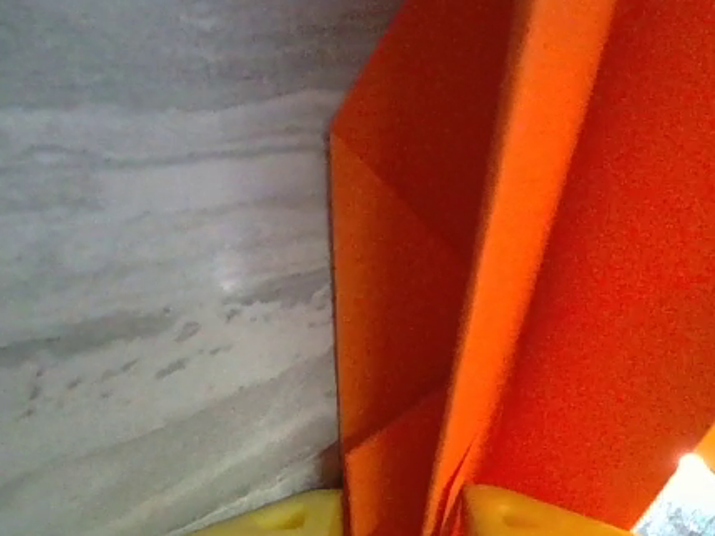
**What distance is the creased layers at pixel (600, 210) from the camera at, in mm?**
~79 mm

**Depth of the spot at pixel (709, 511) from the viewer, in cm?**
~24.2 cm

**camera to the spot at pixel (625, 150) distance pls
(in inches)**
~3.0 in

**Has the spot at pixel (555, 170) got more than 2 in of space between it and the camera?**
Yes

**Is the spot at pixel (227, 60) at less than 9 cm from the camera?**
Yes

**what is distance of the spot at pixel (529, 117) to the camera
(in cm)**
~6.6 cm

